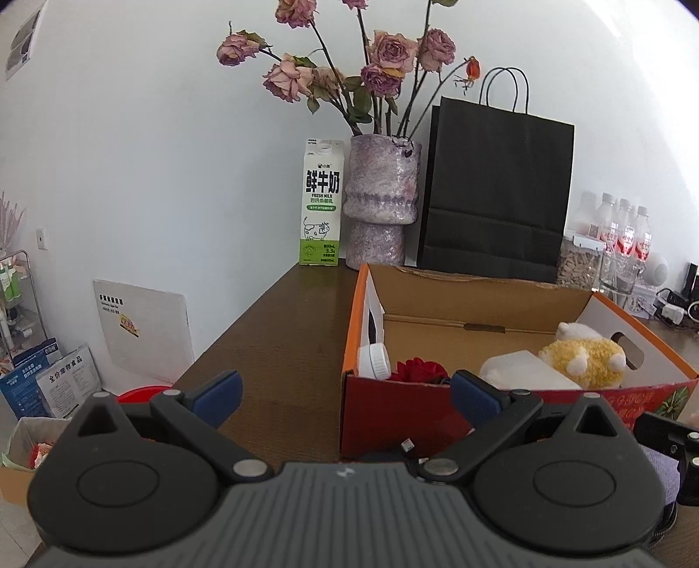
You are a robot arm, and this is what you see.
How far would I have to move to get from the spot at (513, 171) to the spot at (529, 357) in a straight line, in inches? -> around 14.7 in
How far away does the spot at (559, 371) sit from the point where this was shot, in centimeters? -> around 24.1 cm
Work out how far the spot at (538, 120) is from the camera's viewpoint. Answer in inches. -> around 17.5 in
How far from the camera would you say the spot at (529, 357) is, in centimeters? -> around 25.4 cm
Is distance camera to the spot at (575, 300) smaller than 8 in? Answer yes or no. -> no
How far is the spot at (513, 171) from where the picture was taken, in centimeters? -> around 48.5 cm
